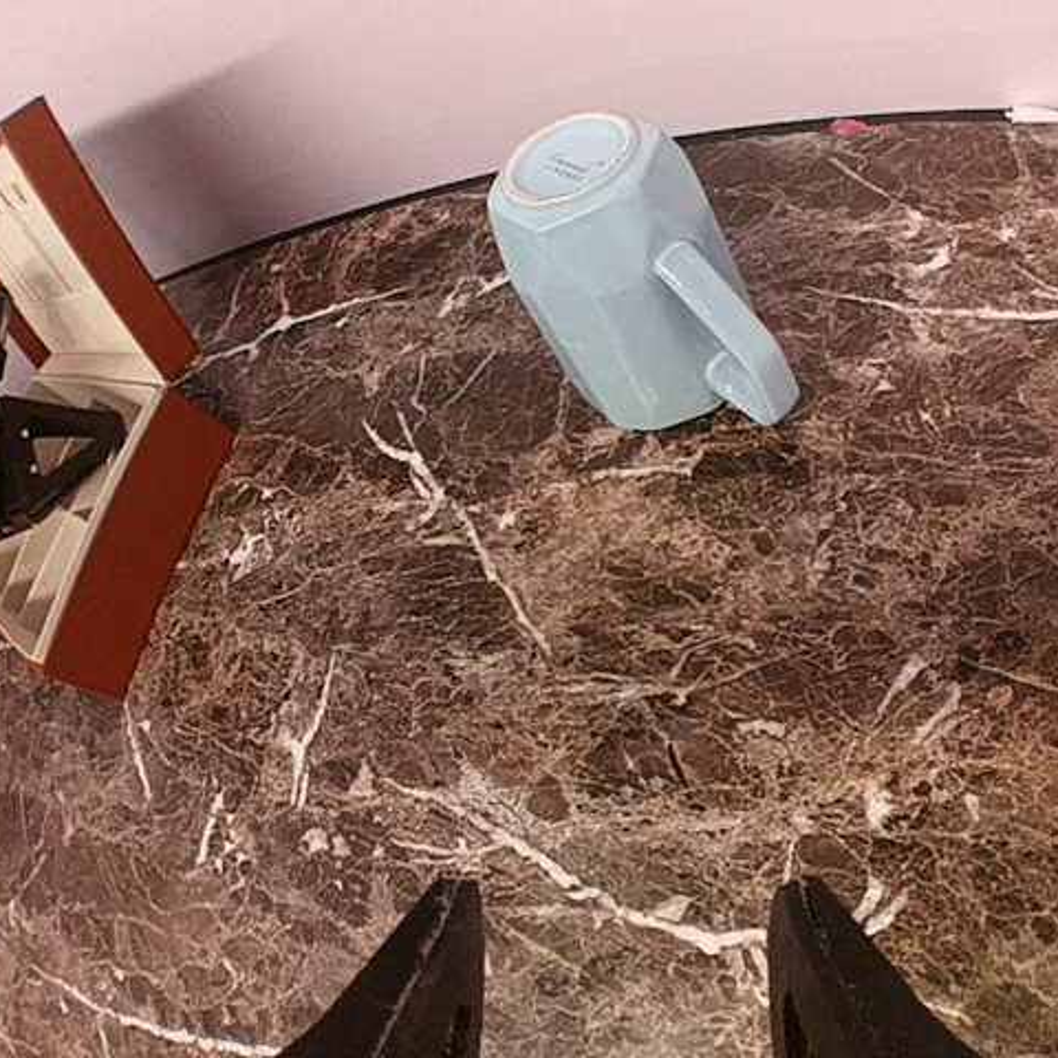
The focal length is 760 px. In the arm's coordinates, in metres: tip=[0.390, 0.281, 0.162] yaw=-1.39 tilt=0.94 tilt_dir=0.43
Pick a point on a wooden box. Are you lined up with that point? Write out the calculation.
Wooden box: at (73, 589)
Spot straight below the gripper: (776, 887)
Error right in the picture ~ -0.338 m
Error up in the picture ~ 0.122 m
Picture right, in the arm's axes = (cos(yaw), sin(yaw)) = (cos(-1.39), sin(-1.39)) = (0.180, -0.984)
Picture up, in the arm's axes = (-sin(yaw), cos(yaw)) = (0.984, 0.180)
Move = error right * picture right + error up * picture up = -0.338 * (0.180, -0.984) + 0.122 * (0.984, 0.180) = (0.059, 0.355) m
Goal = tip + move = (0.390, 0.281) + (0.059, 0.355) = (0.449, 0.636) m
Distance to move = sqrt(0.059**2 + 0.355**2) = 0.360 m
Lined up (within 0.02 m)? 0.360 >= 0.02, so no
